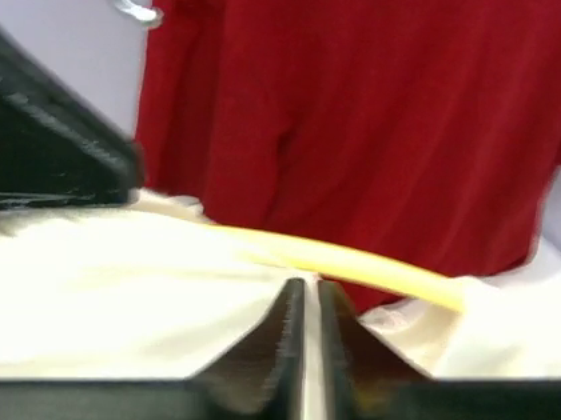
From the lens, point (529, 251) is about 22.8 inches away.
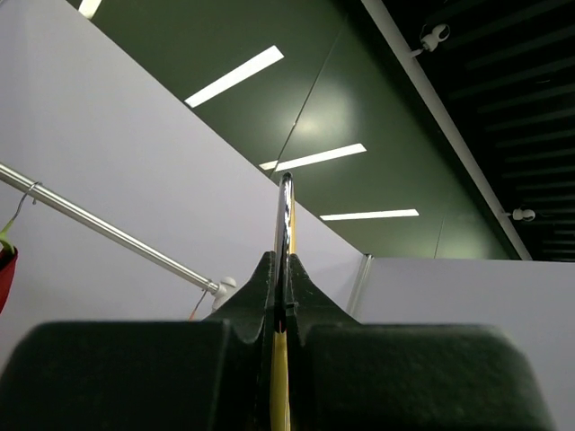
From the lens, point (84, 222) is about 19.4 inches away.
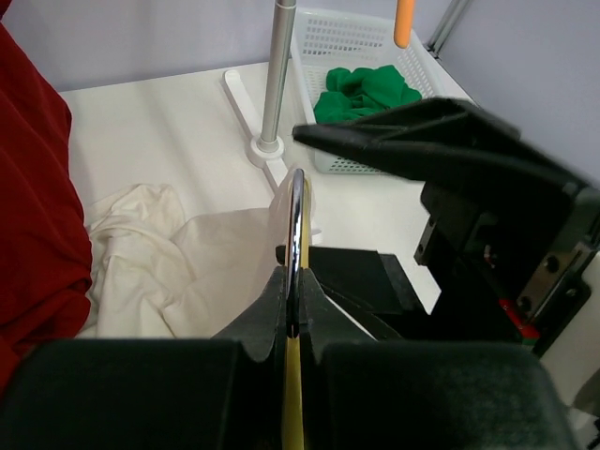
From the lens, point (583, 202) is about 4.1 inches away.
